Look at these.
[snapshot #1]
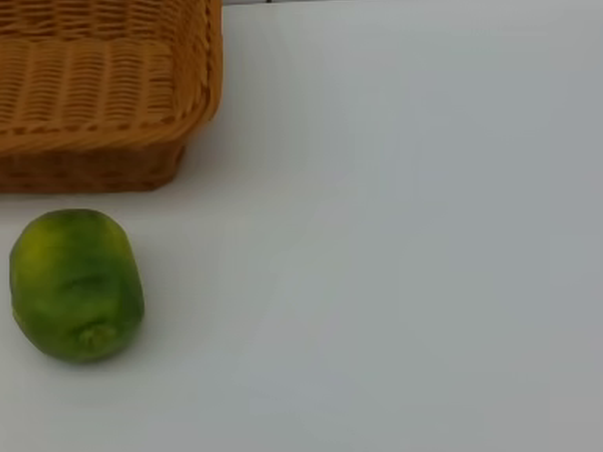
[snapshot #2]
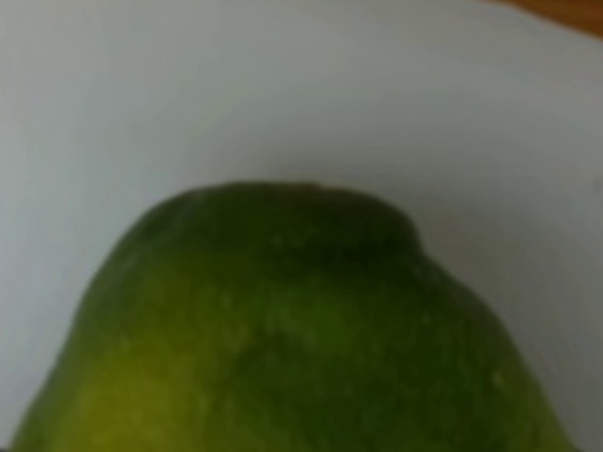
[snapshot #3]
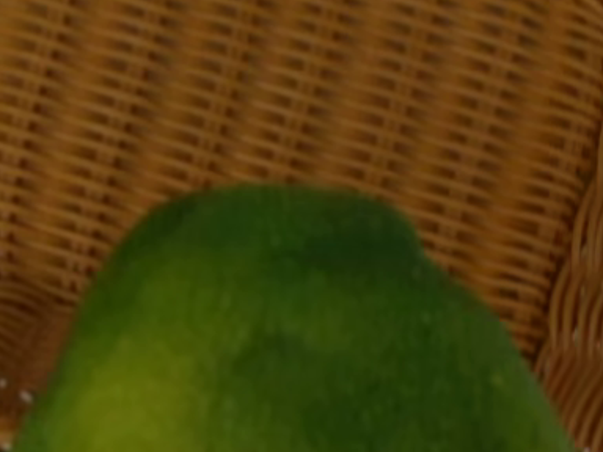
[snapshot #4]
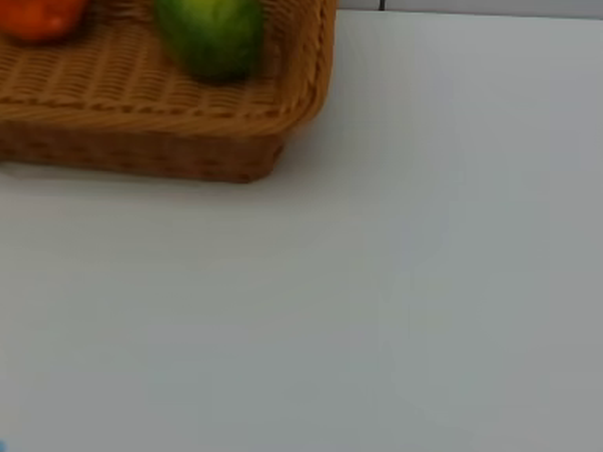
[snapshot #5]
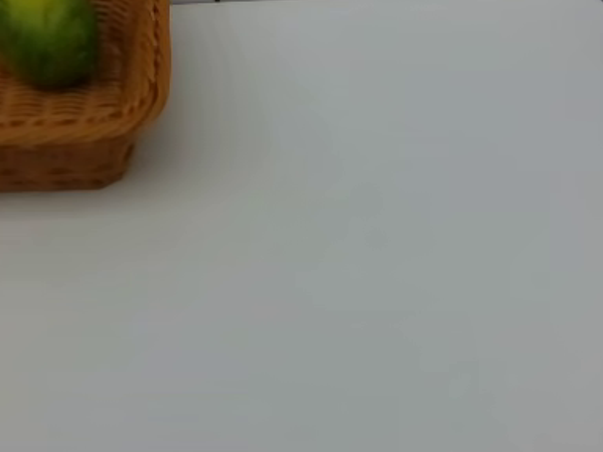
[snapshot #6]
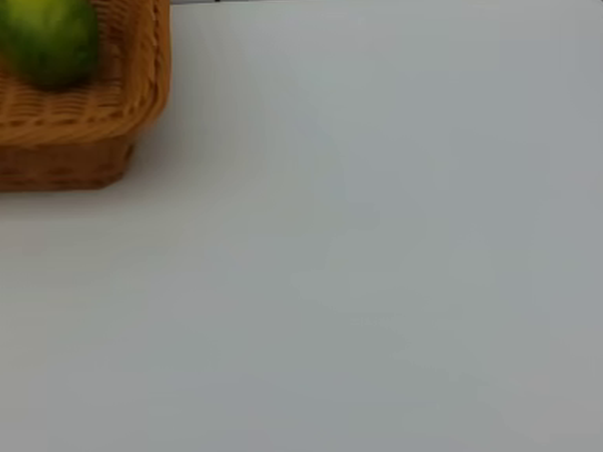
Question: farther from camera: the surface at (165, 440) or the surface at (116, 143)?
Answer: surface at (116, 143)

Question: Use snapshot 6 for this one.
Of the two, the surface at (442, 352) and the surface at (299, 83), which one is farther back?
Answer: surface at (299, 83)

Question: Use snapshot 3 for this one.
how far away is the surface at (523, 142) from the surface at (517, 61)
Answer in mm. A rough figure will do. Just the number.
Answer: 23

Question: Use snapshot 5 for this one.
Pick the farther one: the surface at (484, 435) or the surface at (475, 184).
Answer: surface at (475, 184)

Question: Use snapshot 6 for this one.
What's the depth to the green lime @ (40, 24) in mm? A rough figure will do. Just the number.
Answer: 540

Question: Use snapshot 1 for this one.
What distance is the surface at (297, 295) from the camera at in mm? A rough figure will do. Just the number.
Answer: 480

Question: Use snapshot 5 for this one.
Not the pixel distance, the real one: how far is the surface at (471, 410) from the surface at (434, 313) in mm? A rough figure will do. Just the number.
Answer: 58

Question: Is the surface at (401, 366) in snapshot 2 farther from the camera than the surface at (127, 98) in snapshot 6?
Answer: Nope

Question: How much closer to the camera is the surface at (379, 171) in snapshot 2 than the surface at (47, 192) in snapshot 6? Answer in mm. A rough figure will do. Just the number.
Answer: 400

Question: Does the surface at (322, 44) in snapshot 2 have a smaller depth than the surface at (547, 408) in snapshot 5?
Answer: Yep

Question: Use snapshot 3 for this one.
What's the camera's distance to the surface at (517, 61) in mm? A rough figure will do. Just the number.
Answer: 274

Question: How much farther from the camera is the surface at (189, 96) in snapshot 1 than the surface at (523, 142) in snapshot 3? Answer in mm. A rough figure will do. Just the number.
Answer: 241

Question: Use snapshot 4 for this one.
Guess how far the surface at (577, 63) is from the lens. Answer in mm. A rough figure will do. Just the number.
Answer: 634

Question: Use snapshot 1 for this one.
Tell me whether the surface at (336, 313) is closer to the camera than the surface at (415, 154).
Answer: Yep

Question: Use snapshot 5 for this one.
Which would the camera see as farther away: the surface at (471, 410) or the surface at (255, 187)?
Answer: surface at (255, 187)

